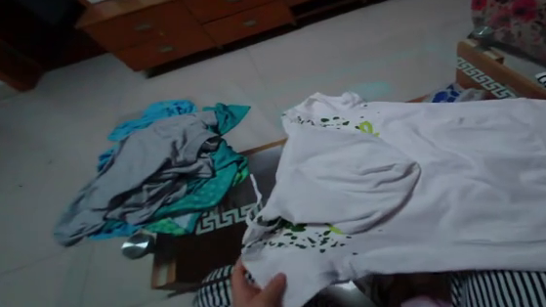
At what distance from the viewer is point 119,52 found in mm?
1922

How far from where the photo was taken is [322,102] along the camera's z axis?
69.1cm

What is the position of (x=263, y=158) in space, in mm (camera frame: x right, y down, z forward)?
(-25, 17, 1082)

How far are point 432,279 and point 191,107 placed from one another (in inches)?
32.02

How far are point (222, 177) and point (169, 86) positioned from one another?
1605 millimetres

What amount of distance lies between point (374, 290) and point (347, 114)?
55.3 cm

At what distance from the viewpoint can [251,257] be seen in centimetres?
52.0

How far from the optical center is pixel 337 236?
502mm

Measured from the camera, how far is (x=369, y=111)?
0.62m

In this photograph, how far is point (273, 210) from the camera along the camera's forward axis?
535mm

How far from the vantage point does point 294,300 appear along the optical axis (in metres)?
0.46

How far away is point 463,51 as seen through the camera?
765 millimetres

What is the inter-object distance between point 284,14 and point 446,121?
61.84 inches

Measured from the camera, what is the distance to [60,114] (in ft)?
7.05

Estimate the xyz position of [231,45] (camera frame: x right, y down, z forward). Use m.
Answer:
(-0.252, -0.895, 1.880)

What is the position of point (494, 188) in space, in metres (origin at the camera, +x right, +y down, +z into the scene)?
(0.343, 0.075, 0.430)

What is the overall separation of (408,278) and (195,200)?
1.724 feet
